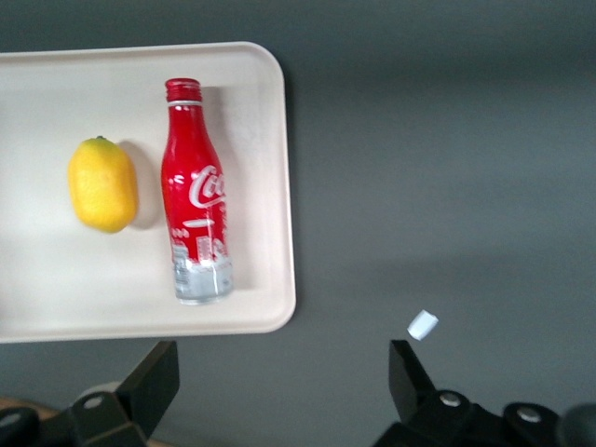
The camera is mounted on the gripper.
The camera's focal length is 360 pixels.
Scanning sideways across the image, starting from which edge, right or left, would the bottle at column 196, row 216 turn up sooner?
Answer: left
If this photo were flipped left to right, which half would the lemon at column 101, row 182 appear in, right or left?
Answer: right
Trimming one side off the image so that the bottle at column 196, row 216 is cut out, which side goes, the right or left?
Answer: left
